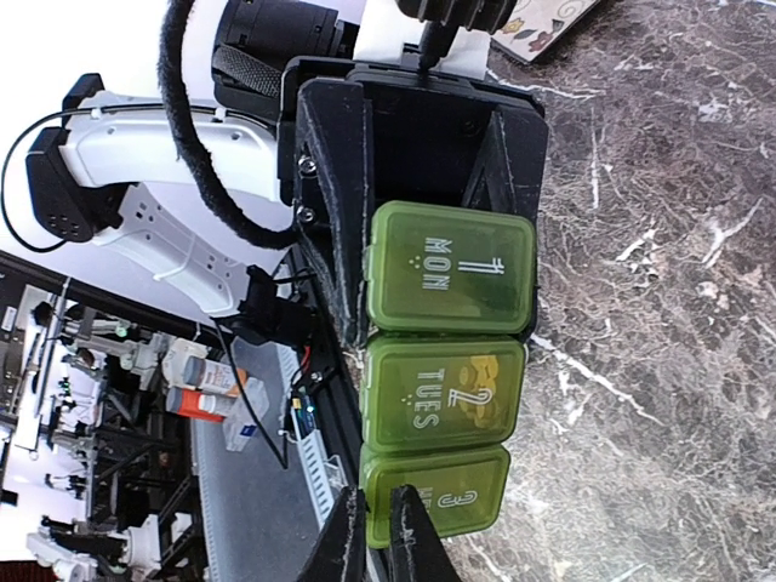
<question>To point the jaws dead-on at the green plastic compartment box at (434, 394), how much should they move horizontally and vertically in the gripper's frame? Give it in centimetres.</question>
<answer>The gripper should go 1.3 centimetres right and 2.5 centimetres up.</answer>
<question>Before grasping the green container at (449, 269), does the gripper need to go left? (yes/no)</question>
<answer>No.</answer>
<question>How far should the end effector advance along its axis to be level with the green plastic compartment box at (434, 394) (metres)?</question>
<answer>Estimated 0.012 metres.</answer>
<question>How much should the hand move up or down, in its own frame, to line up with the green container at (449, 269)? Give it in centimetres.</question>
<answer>The up/down offset of the green container at (449, 269) from the tool axis, in gripper coordinates, is 5.2 centimetres up.</answer>
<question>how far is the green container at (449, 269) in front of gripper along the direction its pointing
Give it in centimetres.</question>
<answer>Roughly 2.3 centimetres.</answer>
